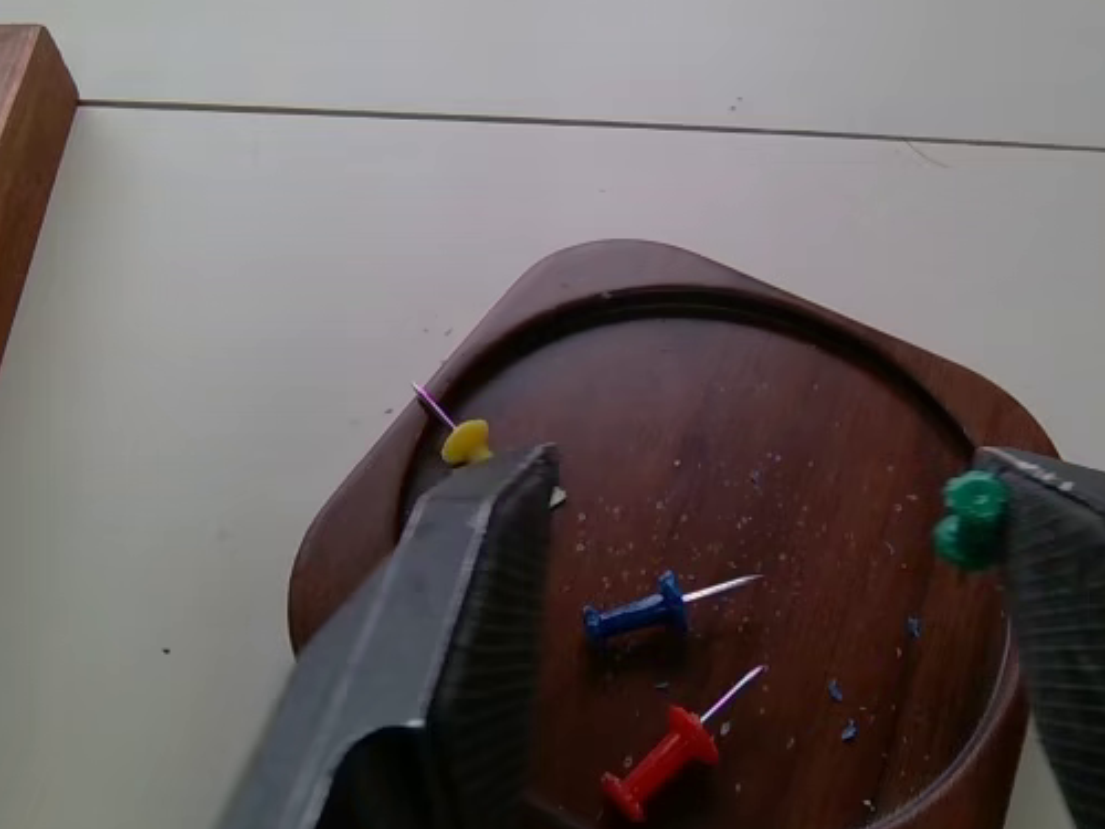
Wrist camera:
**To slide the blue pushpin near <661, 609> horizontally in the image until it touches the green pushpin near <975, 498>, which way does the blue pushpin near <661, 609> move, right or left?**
right

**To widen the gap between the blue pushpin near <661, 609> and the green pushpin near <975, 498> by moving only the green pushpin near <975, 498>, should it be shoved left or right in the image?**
right

